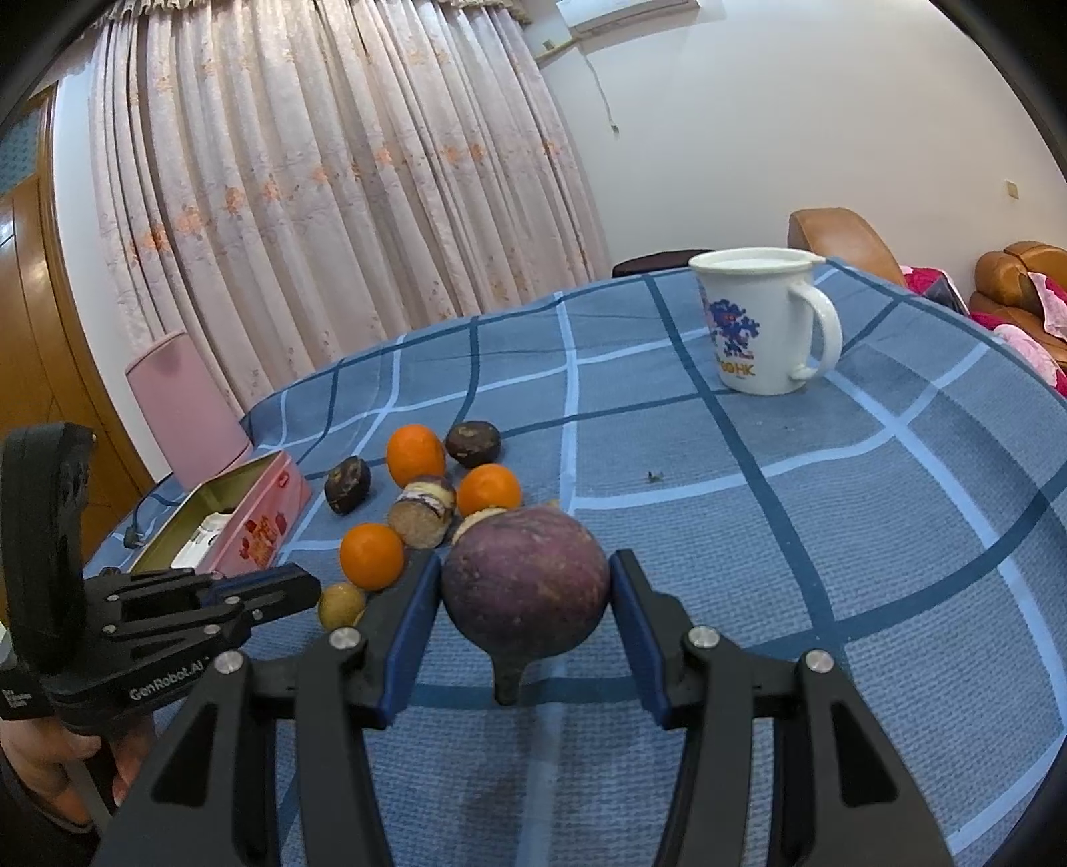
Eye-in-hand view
Input: The purple fruit at <527, 579> or the white printed mug at <761, 299>: which is more compact in the real world?
Output: the purple fruit
Input: Camera directions only: what left/right, up/down and forward/back move takes the white printed mug at <761, 299> to the purple fruit at <527, 579>?
Output: left: 0.151m, down: 0.131m, back: 0.115m
